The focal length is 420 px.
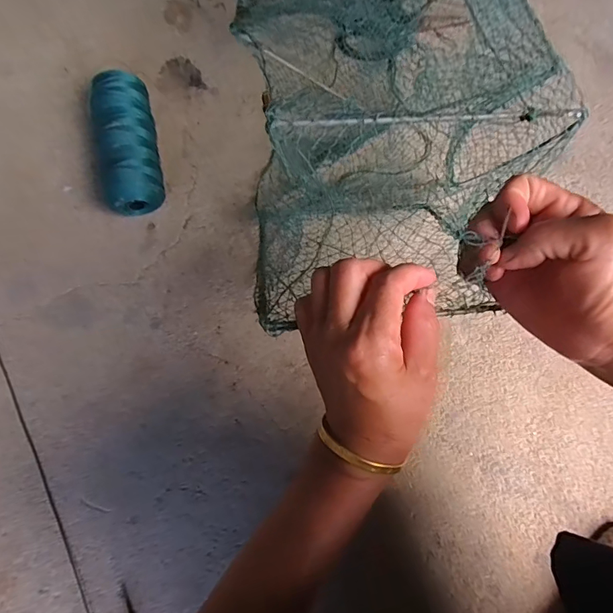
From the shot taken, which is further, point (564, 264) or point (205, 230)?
point (205, 230)

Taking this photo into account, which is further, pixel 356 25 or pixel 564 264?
pixel 356 25

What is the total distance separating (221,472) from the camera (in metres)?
0.449

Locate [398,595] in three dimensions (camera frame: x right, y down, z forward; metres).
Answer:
(0.092, 0.289, 0.419)

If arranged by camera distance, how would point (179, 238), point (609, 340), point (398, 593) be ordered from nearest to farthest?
point (609, 340) → point (398, 593) → point (179, 238)

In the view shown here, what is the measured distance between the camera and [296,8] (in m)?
0.526

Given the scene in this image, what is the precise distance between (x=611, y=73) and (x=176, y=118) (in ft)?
1.950

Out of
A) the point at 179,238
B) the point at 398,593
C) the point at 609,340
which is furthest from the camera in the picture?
the point at 179,238

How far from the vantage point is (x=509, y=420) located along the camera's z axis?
0.469 m

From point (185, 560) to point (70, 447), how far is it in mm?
171

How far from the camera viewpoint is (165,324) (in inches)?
19.11

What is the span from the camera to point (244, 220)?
515mm

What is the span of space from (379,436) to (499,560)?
323 mm

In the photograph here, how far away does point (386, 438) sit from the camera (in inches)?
9.00

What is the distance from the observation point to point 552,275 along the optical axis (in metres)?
0.242

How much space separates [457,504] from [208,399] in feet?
0.957

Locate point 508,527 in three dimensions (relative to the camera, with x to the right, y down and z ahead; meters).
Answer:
(0.213, 0.233, 0.441)

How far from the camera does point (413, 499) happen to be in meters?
0.448

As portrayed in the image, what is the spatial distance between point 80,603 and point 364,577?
28.3 centimetres

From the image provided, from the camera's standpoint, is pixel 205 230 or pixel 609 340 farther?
pixel 205 230

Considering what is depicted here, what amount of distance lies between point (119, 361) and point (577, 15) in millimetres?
761

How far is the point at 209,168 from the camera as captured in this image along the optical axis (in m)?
0.538

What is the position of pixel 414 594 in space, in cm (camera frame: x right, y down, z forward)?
(10.8, 29.0, 42.1)
